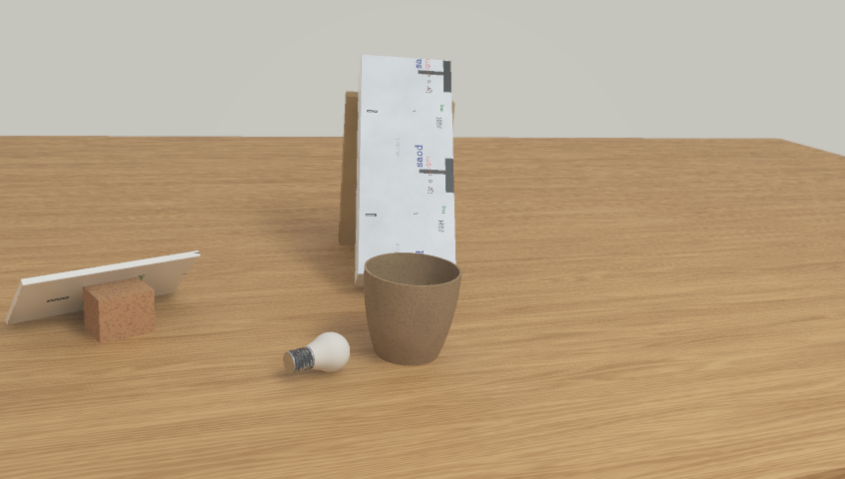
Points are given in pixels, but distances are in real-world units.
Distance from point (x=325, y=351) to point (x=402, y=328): 6 cm
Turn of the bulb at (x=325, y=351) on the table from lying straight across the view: 39 deg
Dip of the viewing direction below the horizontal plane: 18 deg
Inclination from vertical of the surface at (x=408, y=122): 37 deg
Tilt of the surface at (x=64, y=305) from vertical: 45 deg
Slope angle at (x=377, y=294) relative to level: 86 deg
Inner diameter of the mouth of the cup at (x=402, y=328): 7 cm
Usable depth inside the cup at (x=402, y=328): 7 cm
